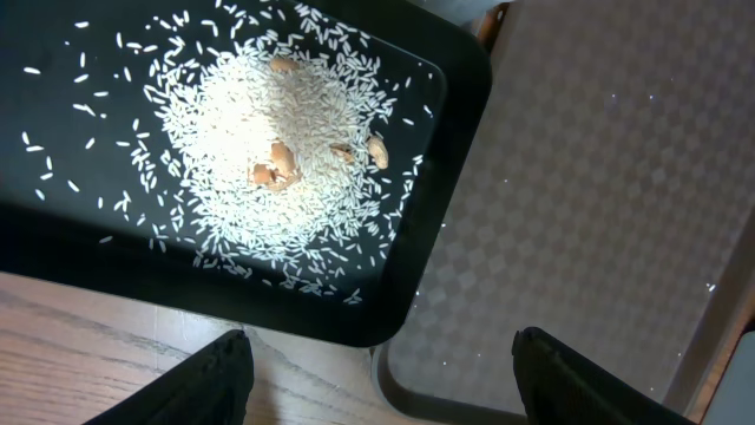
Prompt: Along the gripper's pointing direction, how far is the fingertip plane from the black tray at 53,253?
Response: About 3.9 inches, forward only.

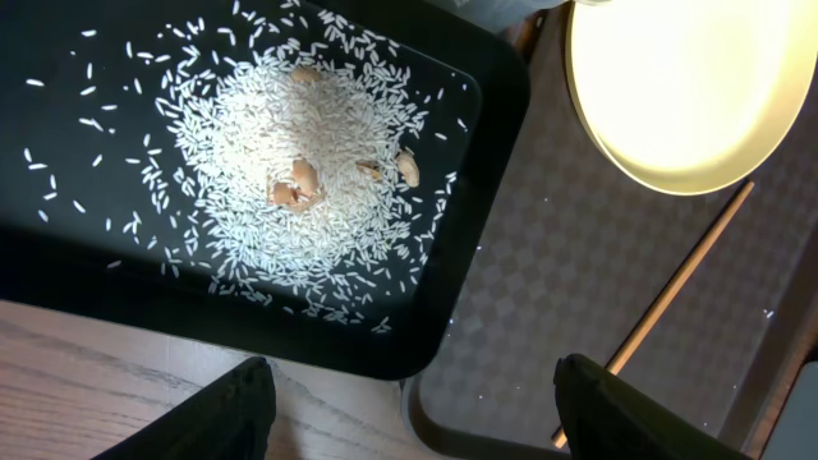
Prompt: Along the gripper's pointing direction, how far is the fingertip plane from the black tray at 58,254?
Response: About 4.4 inches, forward only.

